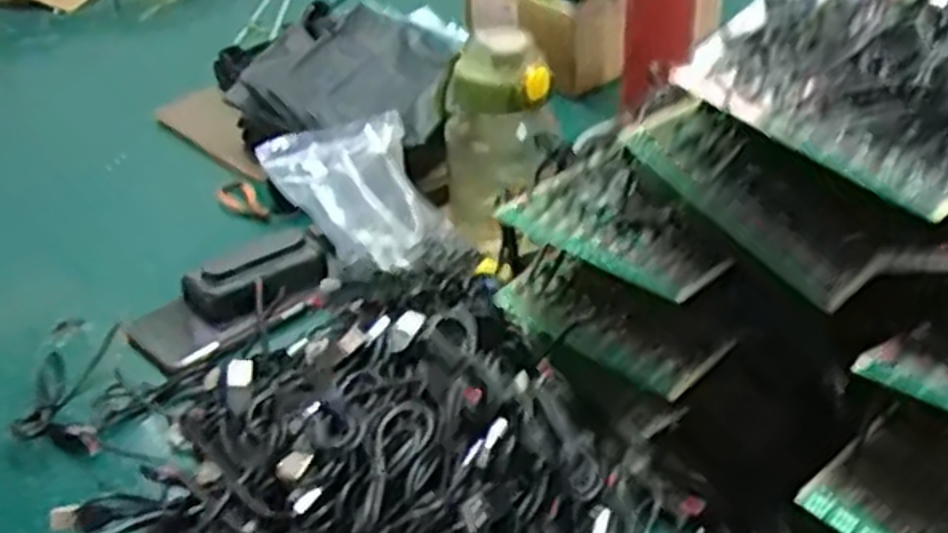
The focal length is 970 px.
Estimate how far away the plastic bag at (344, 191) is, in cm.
77.5
